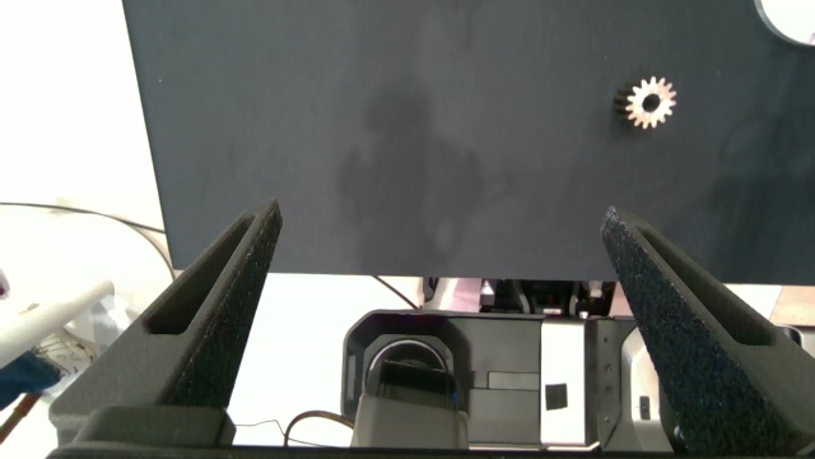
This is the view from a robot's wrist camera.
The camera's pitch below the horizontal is 70°.
